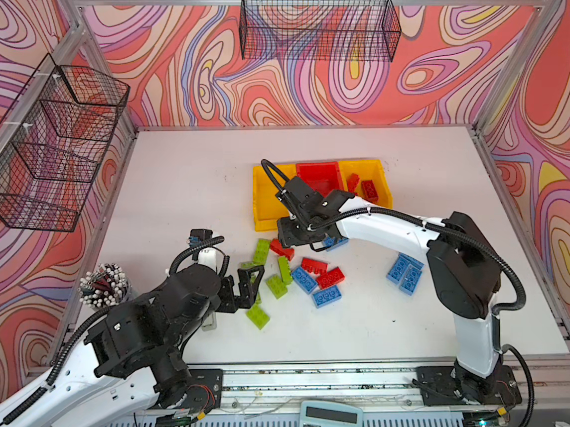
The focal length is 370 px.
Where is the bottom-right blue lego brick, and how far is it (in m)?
(409, 282), 0.883 m
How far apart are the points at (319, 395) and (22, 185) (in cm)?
73.2
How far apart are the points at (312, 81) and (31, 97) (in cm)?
74.3
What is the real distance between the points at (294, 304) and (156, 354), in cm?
42.5
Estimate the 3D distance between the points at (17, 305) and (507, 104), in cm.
139.0
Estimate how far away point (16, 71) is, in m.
0.76
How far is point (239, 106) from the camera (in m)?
1.22
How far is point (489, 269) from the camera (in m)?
0.52
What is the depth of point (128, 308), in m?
0.51
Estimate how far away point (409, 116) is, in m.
1.27
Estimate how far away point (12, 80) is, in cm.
74.7
